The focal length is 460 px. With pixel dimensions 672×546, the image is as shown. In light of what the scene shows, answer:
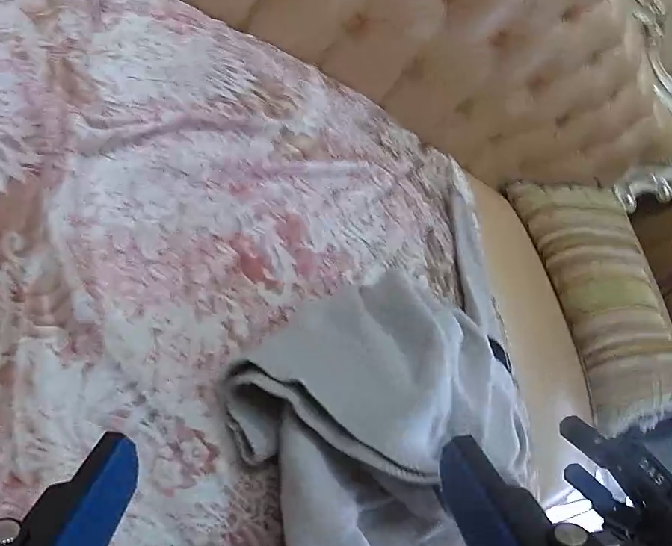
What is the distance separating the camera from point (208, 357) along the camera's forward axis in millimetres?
249

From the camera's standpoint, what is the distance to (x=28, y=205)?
231 millimetres

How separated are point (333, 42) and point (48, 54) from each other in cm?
43.1

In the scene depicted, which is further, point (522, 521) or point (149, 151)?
point (149, 151)

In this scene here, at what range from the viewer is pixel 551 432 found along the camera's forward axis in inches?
23.70

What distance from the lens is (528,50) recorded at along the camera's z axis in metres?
0.685

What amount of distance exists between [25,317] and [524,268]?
0.781 meters

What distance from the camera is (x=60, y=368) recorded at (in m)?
0.197

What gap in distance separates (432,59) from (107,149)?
0.568 m

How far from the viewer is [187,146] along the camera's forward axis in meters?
0.323

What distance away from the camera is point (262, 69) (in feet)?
1.528

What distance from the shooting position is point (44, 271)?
21.8 cm

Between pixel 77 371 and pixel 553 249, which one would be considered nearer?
pixel 77 371

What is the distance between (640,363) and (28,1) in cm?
104.1

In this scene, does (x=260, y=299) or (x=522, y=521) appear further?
(x=260, y=299)

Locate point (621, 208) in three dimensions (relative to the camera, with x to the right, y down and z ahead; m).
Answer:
(0.732, -0.181, 1.012)

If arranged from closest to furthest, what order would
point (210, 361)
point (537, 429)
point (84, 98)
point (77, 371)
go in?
point (77, 371), point (210, 361), point (84, 98), point (537, 429)

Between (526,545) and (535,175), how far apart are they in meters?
1.046

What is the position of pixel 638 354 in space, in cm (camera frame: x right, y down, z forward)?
(59.3, 13.8, 74.6)

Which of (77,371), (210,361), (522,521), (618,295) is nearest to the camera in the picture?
(522,521)

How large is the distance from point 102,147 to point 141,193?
4.7 cm

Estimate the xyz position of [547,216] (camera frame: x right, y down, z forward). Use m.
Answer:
(0.449, -0.126, 0.904)

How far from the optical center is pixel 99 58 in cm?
32.8
